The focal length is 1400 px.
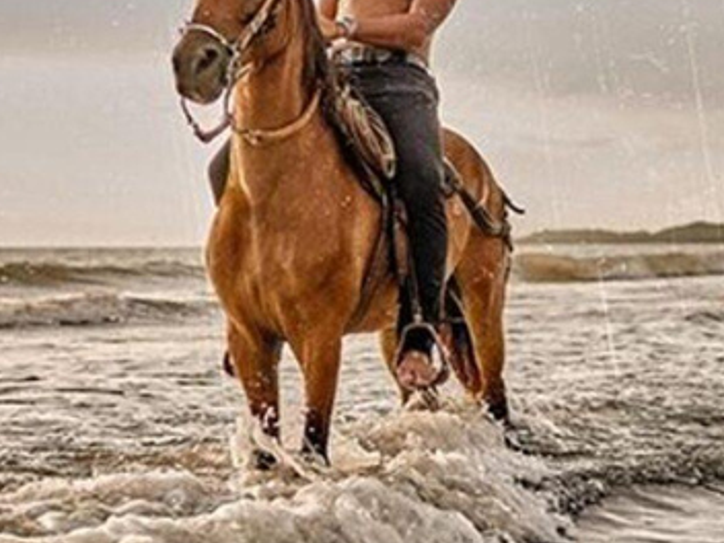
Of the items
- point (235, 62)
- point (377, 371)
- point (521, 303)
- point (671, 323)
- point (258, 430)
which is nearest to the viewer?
point (235, 62)

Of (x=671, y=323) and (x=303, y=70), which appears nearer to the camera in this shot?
(x=303, y=70)

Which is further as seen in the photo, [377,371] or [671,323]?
[671,323]

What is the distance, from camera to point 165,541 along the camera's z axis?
4.90 m

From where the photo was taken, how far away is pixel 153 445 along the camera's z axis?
335 inches

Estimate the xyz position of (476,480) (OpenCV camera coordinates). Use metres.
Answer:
(0.55, 0.99, 6.78)

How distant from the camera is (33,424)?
931 cm

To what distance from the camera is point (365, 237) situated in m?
6.37

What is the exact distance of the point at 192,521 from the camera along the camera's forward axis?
5.13 metres

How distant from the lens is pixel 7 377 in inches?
503

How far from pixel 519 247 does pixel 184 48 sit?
55.7 metres

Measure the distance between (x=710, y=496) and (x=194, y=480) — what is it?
3147 mm

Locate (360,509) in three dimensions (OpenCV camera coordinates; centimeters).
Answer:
(0, 95, 567)

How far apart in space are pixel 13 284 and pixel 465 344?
27.9m

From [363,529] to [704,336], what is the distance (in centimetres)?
1382

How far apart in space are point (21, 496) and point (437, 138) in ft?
8.68

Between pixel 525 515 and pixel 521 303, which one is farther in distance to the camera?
pixel 521 303

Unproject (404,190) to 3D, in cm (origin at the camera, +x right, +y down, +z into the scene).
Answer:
(20, -39, 671)

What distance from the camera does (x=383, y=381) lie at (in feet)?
41.9

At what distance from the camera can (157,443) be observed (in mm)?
8594

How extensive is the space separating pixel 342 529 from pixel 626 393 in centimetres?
666

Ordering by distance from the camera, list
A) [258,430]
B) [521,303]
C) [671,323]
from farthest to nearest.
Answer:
[521,303], [671,323], [258,430]

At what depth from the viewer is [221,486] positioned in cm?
607
